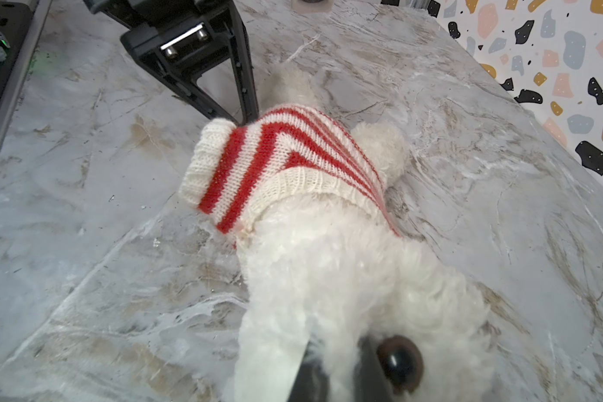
<question>If something struck the dark eye at x=400, y=363 on its left as seen in the photo, would the dark eye at x=400, y=363 move toward the middle or the edge of the frame?
A) the middle
B) the edge</question>
<answer>B)</answer>
<question>Which way should the camera turn, left or right, for the dark eye at x=400, y=363 to still be visible after whatever is at the centre of the current view has left the frame?
A) right
B) left</question>
<answer>A)</answer>
